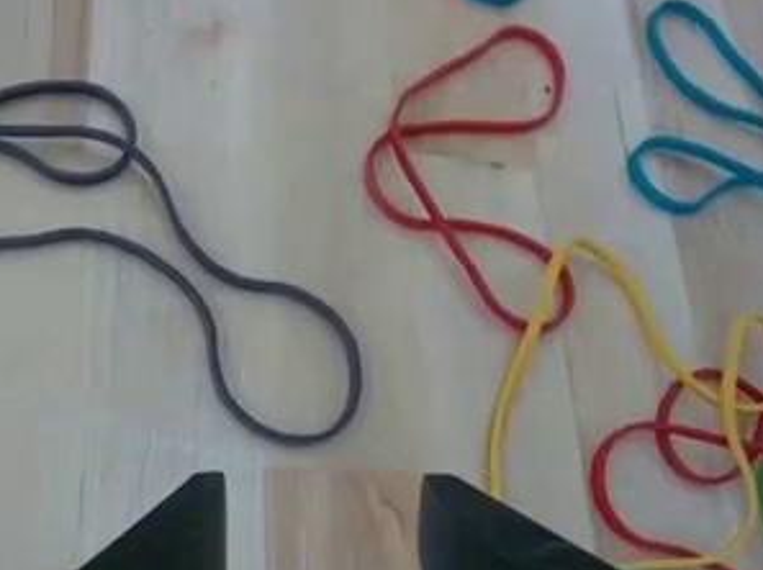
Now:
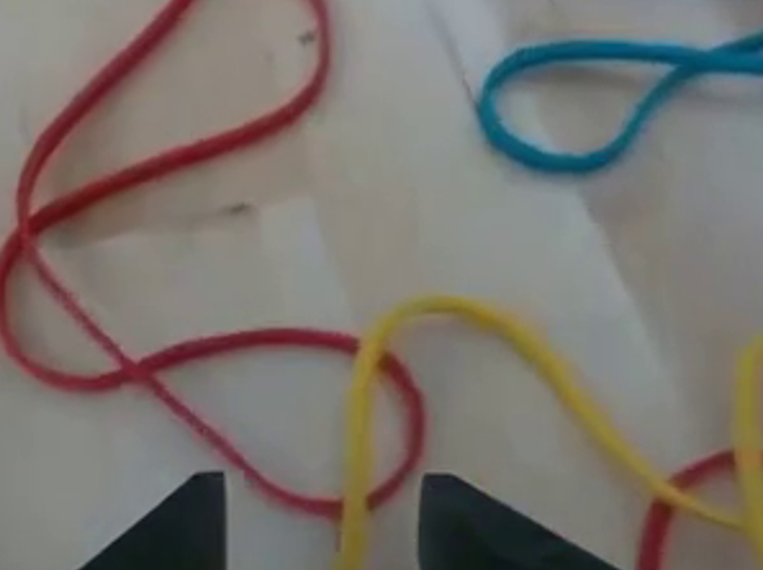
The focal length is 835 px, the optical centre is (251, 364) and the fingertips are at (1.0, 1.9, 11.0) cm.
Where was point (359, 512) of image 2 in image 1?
[534, 333]
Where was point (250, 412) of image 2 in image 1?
[490, 264]
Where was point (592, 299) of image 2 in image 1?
[664, 274]
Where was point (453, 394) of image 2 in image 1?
[586, 293]
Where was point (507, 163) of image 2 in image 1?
[637, 193]
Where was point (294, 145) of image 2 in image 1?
[530, 142]
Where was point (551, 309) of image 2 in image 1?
[643, 272]
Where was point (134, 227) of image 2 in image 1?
[444, 154]
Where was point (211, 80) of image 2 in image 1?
[494, 93]
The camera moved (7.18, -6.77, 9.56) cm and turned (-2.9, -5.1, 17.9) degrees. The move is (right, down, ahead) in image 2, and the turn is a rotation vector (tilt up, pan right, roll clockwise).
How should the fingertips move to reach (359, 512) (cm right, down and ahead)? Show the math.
Match in image 1: (534, 333)
Lens distortion: small
With the camera's turn undone = (534, 333) rotated by (2.9, 5.1, -17.9) degrees = (589, 189)
Disparity in y = 189 − 512 = -323 px
Pixels from centre = 189 − 364 = -175 px
Depth = (focal length × move down − pixels from centre × move ahead) / disparity = (835 × (-6.77) − (-175) × 9.56) / (-323) = (-5652.95 − (-1673)) / (-323) = -3979.95 / (-323) = 12.3 cm
Right of the camera = (x − centre x) × depth / focal length = (359 − 251) × 12.3 / 835 = 1.6 cm
Down from the camera = (y − centre y) × depth / focal length = (512 − 364) × 12.3 / 835 = 2.2 cm
From the fingertips = (right, down, depth) − fingertips = (1.6, 2.2, 12.3) − (1.0, 1.9, 11.0) = (0.6, 0.3, 1.3) cm
Between the fingers? maybe
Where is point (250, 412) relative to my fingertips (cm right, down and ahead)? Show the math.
Match in image 1: (490, 264)
Lens distortion: small
With the camera's turn undone = (490, 264) rotated by (2.9, 5.1, -17.9) degrees = (523, 135)
Disparity in y = 135 − 412 = -277 px
Pixels from centre = 135 − 364 = -229 px
Depth = (focal length × move down − pixels from centre × move ahead) / disparity = (835 × (-6.77) − (-229) × 9.56) / (-277) = (-5652.95 − (-2189.24)) / (-277) = -3463.71 / (-277) = 12.5 cm
Right of the camera = (x − centre x) × depth / focal length = (250 − 251) × 12.5 / 835 = 0.0 cm
Down from the camera = (y − centre y) × depth / focal length = (412 − 364) × 12.5 / 835 = 0.7 cm
From the fingertips = (right, down, depth) − fingertips = (0.0, 0.7, 12.5) − (1.0, 1.9, 11.0) = (-1.0, -1.2, 1.5) cm
Between the fingers? no
